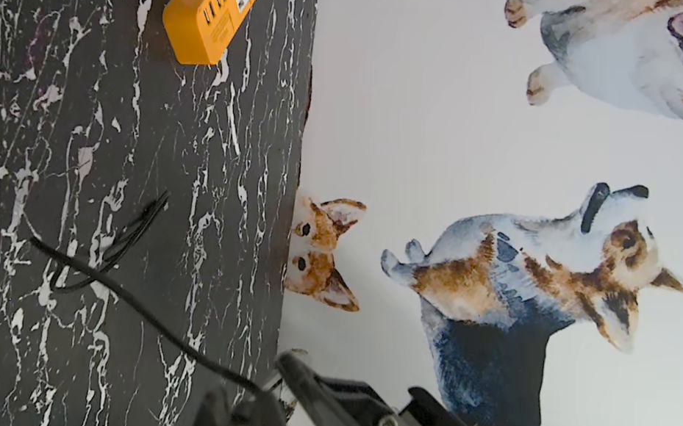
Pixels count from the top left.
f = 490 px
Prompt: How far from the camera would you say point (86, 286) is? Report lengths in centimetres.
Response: About 30.9 cm from the camera.

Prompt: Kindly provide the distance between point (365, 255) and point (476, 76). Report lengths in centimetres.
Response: 27.5 cm or so.

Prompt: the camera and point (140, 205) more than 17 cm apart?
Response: Yes.

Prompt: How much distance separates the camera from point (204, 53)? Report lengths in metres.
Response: The depth is 0.355 m.

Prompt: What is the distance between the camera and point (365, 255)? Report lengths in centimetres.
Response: Point (365, 255) sits about 73.8 cm away.

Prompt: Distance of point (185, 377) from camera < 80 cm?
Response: Yes.

